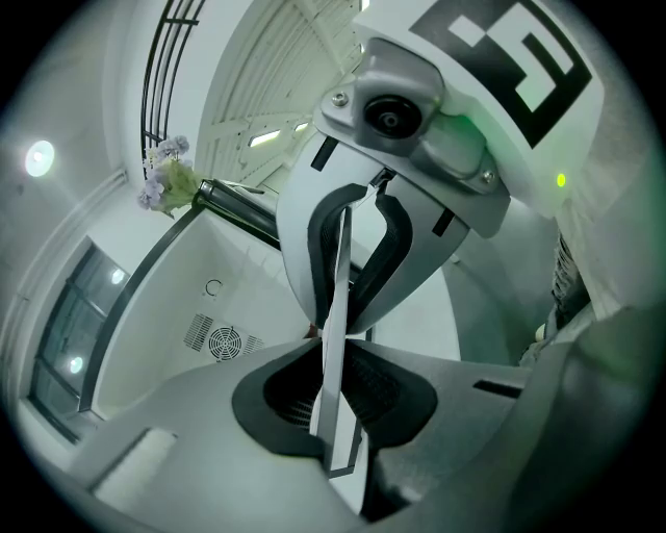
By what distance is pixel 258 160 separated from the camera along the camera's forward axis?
3.501m

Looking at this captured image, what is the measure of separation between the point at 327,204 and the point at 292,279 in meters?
0.053

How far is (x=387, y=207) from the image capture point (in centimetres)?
8.8

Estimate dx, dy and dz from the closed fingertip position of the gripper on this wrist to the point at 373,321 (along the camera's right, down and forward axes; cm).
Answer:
(2.1, -1.4, -0.6)

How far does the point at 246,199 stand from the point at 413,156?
11.15 inches

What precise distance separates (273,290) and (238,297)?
0.099 meters

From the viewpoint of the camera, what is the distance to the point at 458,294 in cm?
87.3

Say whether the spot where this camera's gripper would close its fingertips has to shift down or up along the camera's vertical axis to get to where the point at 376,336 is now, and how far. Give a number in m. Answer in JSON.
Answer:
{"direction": "down", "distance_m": 0.119}

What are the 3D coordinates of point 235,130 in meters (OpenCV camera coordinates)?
(-1.586, -2.230, 1.887)

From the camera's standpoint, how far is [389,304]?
99 millimetres

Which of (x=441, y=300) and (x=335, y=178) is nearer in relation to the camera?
(x=335, y=178)

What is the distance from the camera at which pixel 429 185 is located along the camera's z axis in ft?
0.229

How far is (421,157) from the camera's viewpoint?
60mm

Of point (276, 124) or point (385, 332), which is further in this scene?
point (276, 124)

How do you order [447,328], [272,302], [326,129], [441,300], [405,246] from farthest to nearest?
[272,302] > [441,300] > [447,328] > [405,246] > [326,129]

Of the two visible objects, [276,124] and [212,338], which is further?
[276,124]

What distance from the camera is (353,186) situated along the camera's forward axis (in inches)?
3.19

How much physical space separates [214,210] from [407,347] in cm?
47.1

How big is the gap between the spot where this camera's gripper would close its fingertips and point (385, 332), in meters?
0.278

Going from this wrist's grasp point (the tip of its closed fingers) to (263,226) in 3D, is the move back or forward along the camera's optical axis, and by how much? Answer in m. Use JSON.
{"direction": "forward", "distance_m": 0.171}

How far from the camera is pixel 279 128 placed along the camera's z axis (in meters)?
3.184

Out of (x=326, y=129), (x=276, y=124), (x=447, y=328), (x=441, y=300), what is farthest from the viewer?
(x=276, y=124)

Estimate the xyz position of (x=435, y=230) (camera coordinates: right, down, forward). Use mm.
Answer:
(60, -20, 80)

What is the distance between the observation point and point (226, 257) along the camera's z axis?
1.105 feet

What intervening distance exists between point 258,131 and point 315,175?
398.6 cm

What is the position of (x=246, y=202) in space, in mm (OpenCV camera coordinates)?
(-156, -114, 257)

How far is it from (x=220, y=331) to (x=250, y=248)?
23.6 centimetres
